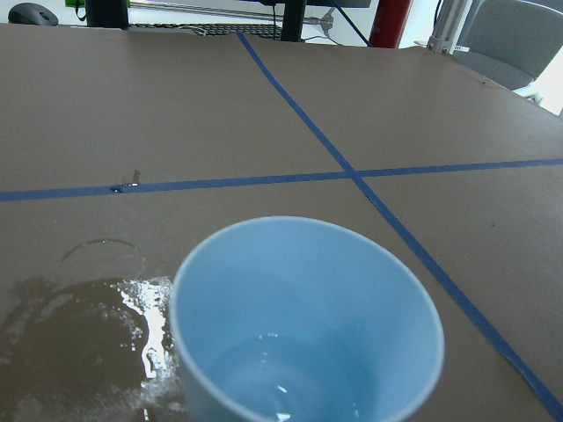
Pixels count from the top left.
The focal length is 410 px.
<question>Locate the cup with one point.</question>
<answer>[303, 316]</answer>
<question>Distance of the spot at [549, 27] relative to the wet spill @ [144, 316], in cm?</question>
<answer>Somewhere around 194.1 cm.</answer>
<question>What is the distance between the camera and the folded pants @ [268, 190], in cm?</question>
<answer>I don't see any folded pants in this image.</answer>
